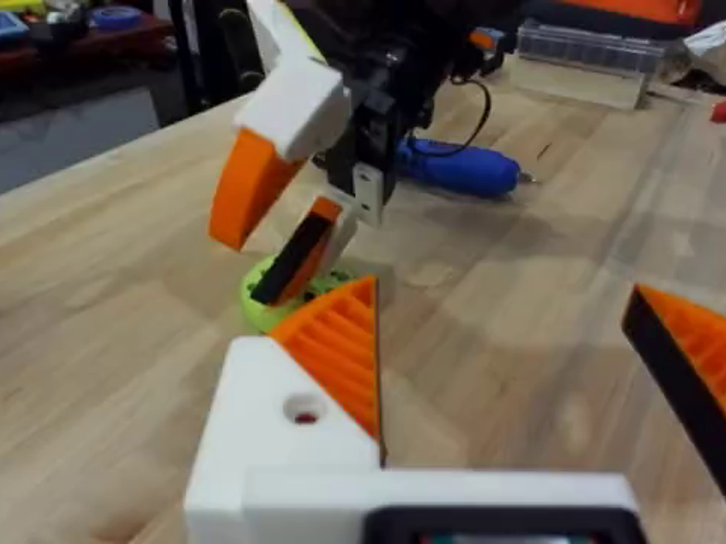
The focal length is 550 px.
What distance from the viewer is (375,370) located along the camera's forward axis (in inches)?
6.53

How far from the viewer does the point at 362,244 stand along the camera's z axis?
1.654ft

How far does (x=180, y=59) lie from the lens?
2.612 m

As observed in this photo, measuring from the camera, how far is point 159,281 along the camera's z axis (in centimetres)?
45.9

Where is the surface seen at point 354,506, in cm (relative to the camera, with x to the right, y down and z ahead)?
(-0.2, 4.7, 10.9)

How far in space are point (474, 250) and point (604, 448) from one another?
21.3cm

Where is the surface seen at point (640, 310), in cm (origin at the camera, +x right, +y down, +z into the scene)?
(8.7, 1.2, 17.0)

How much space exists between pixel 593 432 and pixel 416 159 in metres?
0.330

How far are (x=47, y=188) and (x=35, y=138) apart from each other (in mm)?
980

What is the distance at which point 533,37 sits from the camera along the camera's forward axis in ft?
2.496

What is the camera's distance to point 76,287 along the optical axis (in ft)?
1.482

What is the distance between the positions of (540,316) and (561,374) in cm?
5.9

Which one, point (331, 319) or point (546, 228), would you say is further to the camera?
point (546, 228)

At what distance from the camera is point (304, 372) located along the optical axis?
15.9 cm

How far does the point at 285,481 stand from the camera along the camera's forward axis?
0.117 meters

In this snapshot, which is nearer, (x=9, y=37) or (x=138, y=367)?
(x=138, y=367)

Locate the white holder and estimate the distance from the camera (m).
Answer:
(297, 106), 0.276 m

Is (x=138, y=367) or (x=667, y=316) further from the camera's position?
(x=138, y=367)
